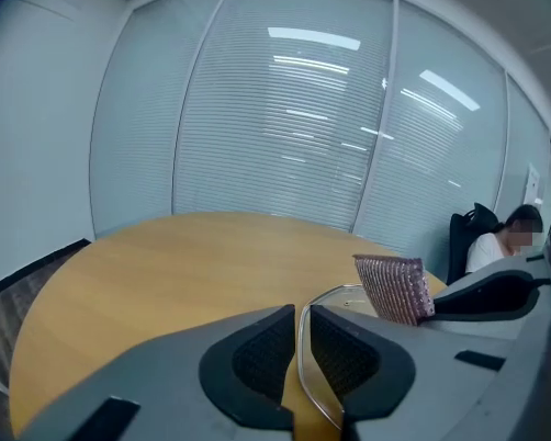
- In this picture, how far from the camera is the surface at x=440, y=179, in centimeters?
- 62.9 centimeters
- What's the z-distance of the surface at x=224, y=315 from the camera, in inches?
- 8.5 inches
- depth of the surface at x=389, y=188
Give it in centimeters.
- 70.4 centimeters
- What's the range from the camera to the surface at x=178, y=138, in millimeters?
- 836 millimeters
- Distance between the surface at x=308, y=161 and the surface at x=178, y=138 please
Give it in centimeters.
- 73.7 centimeters
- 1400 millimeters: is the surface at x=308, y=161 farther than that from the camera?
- no
